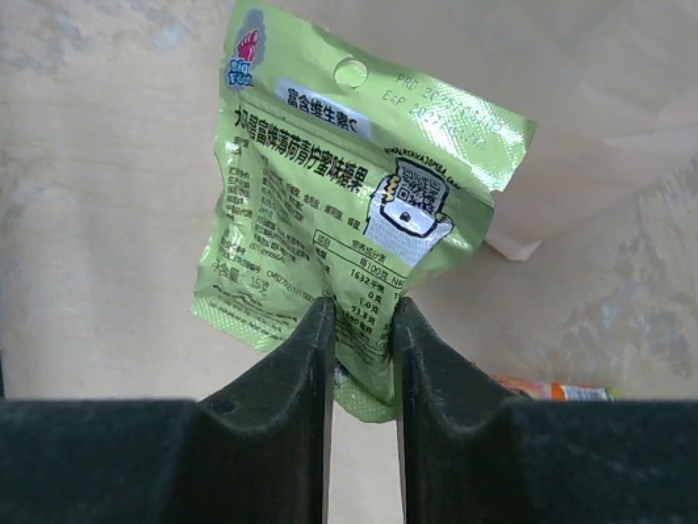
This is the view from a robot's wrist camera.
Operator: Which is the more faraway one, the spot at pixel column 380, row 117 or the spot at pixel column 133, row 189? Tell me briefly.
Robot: Farther: the spot at pixel column 133, row 189
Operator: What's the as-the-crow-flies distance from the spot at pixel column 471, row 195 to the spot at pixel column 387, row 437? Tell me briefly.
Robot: Roughly 7.9 cm in a straight line.
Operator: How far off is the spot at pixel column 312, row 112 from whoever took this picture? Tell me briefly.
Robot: Its depth is about 13.0 cm.
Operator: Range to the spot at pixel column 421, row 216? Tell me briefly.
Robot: It's roughly 12.1 cm from the lens.
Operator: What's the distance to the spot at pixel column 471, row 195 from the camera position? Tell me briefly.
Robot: Roughly 11.2 cm from the viewpoint.
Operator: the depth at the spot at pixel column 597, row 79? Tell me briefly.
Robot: 18.4 cm from the camera.
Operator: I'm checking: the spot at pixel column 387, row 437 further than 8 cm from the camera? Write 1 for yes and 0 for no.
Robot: 0
